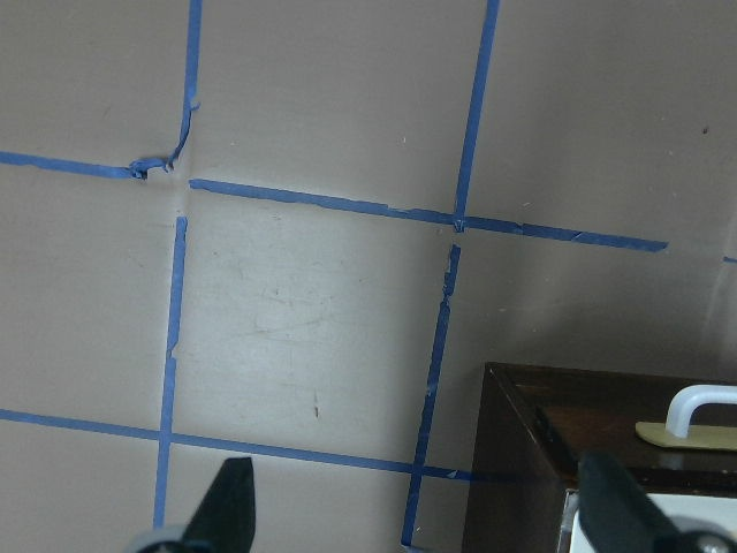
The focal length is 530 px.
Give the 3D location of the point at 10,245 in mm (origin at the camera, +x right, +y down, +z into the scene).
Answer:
(-322, -26, 471)

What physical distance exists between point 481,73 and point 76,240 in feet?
1.244

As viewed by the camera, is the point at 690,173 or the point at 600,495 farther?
the point at 690,173

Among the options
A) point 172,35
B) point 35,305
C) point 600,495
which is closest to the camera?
point 600,495

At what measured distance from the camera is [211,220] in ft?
1.529

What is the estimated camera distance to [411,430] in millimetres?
499

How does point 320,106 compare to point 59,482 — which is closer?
point 320,106

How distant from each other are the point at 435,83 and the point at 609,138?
0.155 metres

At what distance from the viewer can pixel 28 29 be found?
43.9cm

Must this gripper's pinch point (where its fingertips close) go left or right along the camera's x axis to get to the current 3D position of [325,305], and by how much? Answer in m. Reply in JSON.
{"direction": "left", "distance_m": 0.055}

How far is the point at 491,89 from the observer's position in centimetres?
44.5

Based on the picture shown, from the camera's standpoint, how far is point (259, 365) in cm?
48.9

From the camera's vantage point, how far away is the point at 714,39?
43.6 centimetres

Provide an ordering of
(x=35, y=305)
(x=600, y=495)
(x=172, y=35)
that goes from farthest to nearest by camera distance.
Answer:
1. (x=35, y=305)
2. (x=172, y=35)
3. (x=600, y=495)

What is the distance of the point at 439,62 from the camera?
17.38 inches

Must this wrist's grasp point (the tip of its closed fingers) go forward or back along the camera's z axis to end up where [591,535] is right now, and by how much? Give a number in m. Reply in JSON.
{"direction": "back", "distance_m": 0.022}

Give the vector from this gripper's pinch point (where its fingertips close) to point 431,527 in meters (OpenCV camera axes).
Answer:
(0.044, 0.185, 0.355)

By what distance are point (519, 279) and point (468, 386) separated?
0.109 metres

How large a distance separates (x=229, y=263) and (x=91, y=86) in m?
0.186

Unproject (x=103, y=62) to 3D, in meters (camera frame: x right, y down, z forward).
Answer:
(-0.226, -0.178, 0.444)

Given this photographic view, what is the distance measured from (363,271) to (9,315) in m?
0.324

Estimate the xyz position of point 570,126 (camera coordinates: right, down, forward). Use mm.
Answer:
(166, -126, 449)

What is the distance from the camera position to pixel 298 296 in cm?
47.7

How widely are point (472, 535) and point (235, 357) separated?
26.9 centimetres

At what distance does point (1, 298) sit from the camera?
48.0 centimetres

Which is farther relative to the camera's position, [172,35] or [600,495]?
[172,35]

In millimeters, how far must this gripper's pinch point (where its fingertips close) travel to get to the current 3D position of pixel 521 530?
253
